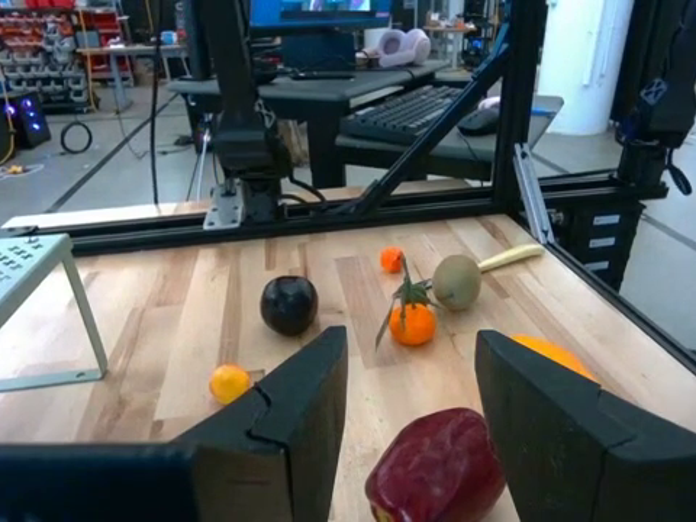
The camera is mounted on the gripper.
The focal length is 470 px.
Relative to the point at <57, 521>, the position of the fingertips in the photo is higher.
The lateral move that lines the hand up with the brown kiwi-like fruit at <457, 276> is 79 millimeters to the right.
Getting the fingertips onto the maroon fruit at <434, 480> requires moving 25 millimeters to the right, 143 millimeters down and 105 millimeters forward.
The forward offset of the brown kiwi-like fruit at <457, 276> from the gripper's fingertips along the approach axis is 353 millimeters.
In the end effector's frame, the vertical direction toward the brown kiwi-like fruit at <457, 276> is down.
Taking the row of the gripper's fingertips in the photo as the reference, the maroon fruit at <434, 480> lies below it.
